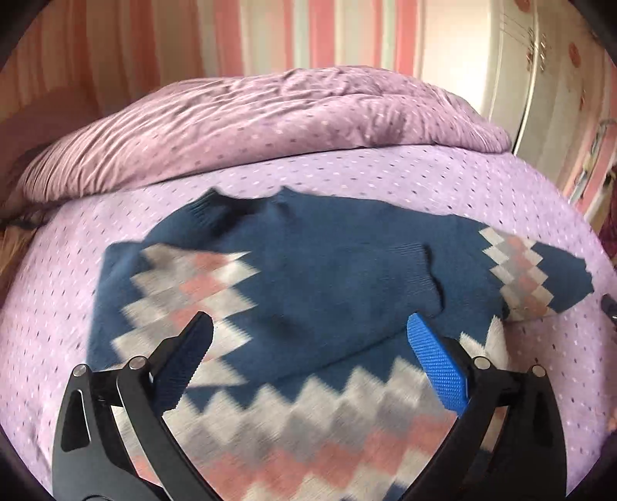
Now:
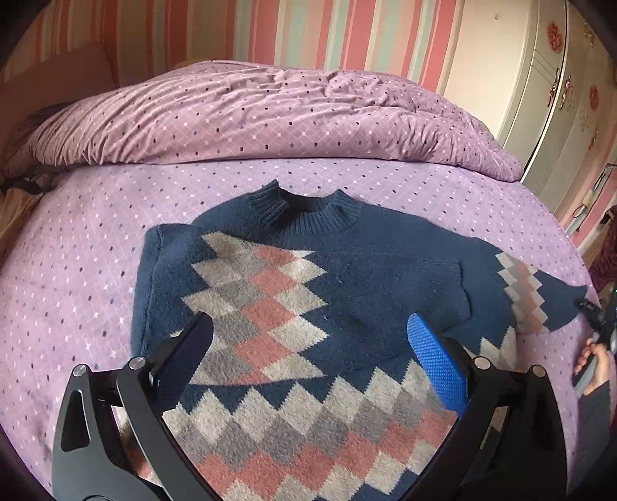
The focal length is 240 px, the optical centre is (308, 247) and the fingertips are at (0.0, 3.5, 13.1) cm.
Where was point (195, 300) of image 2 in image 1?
[131, 309]
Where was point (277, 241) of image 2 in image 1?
[217, 246]
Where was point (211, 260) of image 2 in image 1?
[146, 272]
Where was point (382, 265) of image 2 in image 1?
[324, 259]
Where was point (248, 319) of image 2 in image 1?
[176, 324]
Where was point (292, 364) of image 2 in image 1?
[211, 369]
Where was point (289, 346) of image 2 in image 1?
[211, 350]
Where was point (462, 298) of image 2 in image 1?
[430, 287]
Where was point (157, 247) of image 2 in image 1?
[109, 265]
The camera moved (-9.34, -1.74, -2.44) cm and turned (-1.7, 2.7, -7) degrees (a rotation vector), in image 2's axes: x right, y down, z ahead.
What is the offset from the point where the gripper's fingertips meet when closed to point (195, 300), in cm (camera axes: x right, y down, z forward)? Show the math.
In image 1: (131, 309)
Lens distortion: too large to triangulate
Estimated depth ~ 22.5 cm
Right of the camera ~ -11.7 cm
Down from the camera ~ 5.5 cm
From the fingertips = (right, down, depth) - fingertips = (-11.7, 5.5, 22.5) - (0.0, 3.5, 13.1) = (-11.7, 2.0, 9.4) cm
Between the fingers? no
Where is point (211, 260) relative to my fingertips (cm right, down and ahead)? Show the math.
In image 1: (146, 272)
Lens distortion: too large to triangulate
Estimated depth ~ 25.9 cm
Right of the camera ~ -11.2 cm
Down from the camera ~ 1.5 cm
From the fingertips = (right, down, depth) - fingertips = (-11.2, 1.5, 25.9) - (0.0, 3.5, 13.1) = (-11.2, -2.0, 12.8) cm
Between the fingers? no
